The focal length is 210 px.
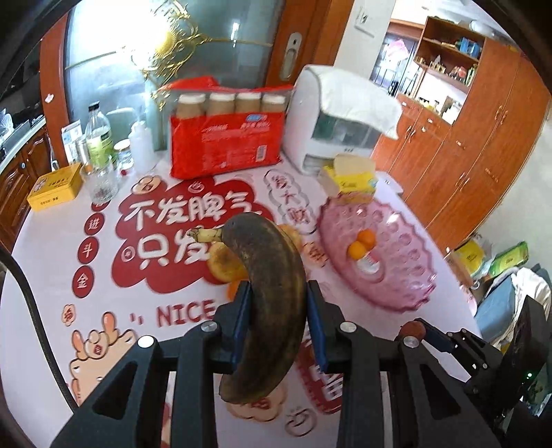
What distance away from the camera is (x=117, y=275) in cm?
28.0

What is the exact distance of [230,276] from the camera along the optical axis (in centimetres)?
29.3

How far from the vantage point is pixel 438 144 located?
1314 millimetres

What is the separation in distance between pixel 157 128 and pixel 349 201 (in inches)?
21.91

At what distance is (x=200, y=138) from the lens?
0.394 meters

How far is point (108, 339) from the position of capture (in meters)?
0.211

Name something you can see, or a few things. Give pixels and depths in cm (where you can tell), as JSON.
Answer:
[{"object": "blackened banana", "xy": [272, 303], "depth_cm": 10.4}, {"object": "counter", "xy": [48, 262]}]

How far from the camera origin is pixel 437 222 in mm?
1477

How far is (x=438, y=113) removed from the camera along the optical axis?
1237mm

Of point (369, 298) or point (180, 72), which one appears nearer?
point (369, 298)

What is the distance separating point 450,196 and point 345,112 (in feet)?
5.288

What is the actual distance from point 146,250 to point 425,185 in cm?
207.1

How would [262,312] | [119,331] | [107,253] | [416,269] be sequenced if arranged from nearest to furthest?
[262,312]
[119,331]
[107,253]
[416,269]

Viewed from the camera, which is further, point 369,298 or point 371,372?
point 369,298

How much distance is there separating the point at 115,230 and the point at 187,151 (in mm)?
223

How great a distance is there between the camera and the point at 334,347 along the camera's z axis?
0.068 metres

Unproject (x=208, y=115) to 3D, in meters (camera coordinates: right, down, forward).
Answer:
(-0.136, -0.243, 0.372)

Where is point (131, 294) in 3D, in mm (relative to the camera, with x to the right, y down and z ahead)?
(-224, 95, 269)
